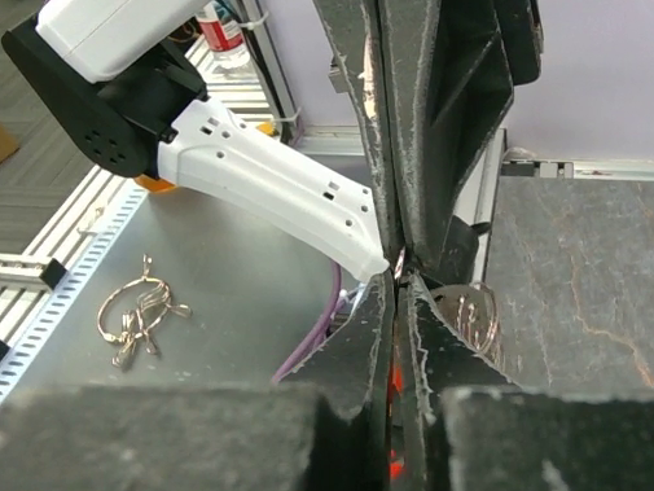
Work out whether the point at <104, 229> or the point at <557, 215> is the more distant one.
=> the point at <104, 229>
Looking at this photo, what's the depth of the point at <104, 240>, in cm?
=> 75.2 cm
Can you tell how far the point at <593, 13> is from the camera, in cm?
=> 55.3 cm
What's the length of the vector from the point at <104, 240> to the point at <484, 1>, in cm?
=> 67.8 cm
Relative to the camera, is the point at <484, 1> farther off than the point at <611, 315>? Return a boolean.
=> false
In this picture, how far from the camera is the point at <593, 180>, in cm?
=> 61.3 cm
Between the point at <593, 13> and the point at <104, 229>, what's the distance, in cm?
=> 64.8 cm
